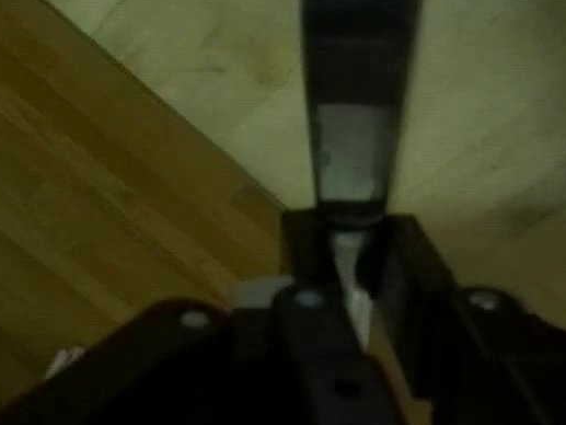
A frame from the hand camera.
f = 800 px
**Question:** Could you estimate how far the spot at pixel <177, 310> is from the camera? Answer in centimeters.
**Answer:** 12.1 cm or so.

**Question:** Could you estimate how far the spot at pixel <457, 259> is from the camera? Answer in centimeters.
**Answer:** The camera is 24.0 cm from the spot at pixel <457, 259>.

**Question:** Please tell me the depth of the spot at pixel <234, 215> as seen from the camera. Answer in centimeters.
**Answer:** The depth is 138.1 cm.

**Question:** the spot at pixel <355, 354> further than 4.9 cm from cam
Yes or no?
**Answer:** yes

